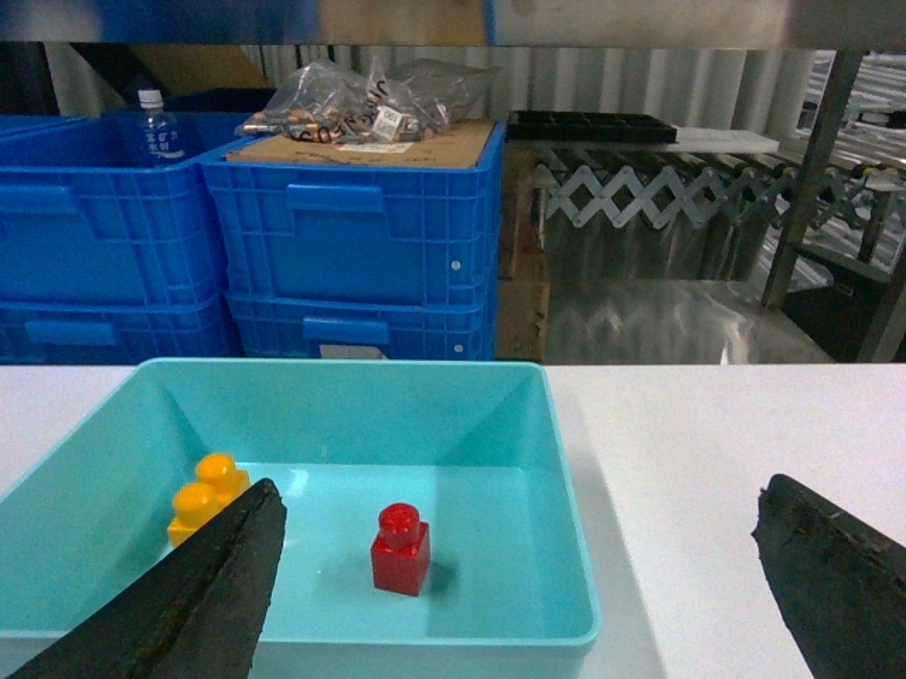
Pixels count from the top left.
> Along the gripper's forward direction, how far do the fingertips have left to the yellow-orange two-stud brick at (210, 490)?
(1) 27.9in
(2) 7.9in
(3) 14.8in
(2) 7.9in
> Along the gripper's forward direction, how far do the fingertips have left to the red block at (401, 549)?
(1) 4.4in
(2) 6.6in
(2) 6.6in
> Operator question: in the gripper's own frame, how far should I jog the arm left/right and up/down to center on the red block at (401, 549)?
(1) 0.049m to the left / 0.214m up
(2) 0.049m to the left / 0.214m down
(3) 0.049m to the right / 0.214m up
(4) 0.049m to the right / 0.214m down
(2) 0.049m to the left / 0.214m down
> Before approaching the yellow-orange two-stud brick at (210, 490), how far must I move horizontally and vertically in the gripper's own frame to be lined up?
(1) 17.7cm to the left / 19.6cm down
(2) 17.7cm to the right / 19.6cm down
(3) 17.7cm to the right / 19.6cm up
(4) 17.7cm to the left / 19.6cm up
(1) 17.7cm to the left / 19.6cm down
